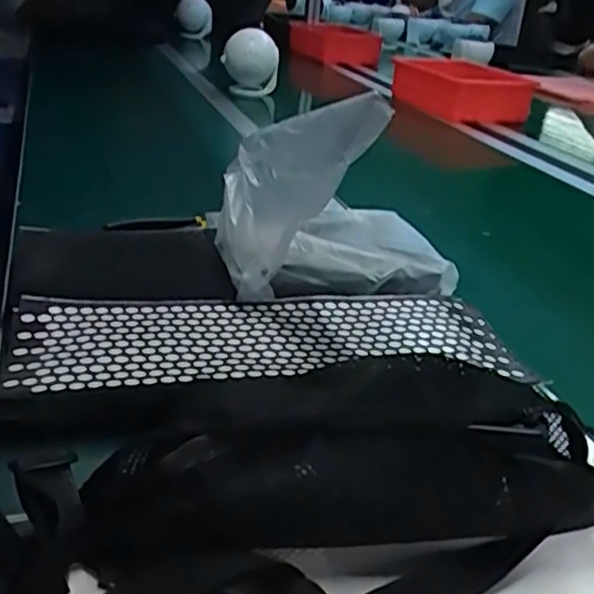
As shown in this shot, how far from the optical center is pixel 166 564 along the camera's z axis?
0.336m

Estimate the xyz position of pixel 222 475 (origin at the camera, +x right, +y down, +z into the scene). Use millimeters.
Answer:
(-36, 86, 343)

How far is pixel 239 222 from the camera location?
1.900 ft

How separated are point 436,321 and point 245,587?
12.07 inches

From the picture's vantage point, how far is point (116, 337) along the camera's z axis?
51.6 centimetres

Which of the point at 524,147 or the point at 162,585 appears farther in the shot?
the point at 524,147

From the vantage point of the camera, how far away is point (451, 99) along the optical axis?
1.367 m

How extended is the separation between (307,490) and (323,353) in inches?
6.81

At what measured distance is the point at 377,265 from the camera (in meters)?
0.630

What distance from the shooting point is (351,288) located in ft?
2.010

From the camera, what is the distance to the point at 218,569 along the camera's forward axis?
33.5cm

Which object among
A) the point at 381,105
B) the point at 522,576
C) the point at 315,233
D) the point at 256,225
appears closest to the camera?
the point at 522,576

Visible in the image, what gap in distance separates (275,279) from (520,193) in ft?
3.653

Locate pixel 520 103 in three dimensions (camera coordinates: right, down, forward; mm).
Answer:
(457, -394, 1444)

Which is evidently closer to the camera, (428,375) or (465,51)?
(428,375)

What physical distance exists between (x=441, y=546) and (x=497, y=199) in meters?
1.293

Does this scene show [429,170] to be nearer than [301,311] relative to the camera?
No

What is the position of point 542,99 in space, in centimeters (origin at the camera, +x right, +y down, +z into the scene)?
(65.9, -53.0, 189.8)

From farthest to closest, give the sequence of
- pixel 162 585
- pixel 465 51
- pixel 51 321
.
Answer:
pixel 465 51 → pixel 51 321 → pixel 162 585

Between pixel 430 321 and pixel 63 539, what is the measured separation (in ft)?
1.111

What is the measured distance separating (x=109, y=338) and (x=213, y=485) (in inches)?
8.05

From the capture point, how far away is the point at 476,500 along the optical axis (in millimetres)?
388

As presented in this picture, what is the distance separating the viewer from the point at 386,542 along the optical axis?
0.374 m
